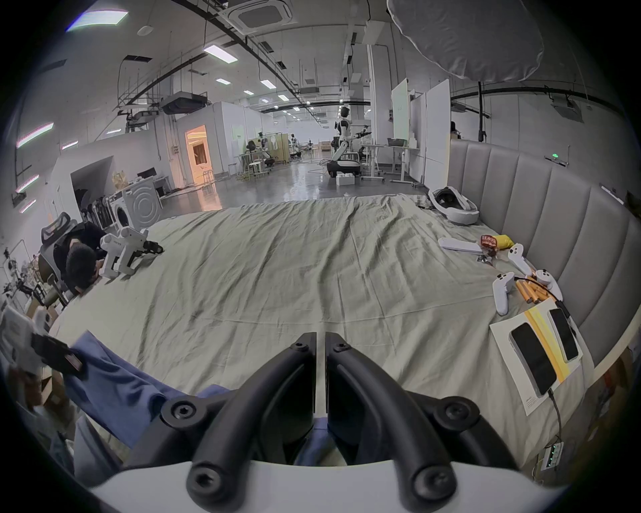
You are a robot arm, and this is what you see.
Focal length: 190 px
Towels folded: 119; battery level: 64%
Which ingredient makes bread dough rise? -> Yeast
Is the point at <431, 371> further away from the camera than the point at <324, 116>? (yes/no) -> no
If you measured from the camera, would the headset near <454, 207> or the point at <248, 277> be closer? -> the point at <248, 277>
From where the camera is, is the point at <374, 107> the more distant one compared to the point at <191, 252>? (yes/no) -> yes
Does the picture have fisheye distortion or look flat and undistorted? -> Fisheye distortion, with dark corners
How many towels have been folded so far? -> So far, 119 towels have been folded.
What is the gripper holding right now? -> Nothing
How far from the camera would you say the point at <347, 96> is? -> 502.3cm
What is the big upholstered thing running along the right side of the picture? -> A grey padded headboard
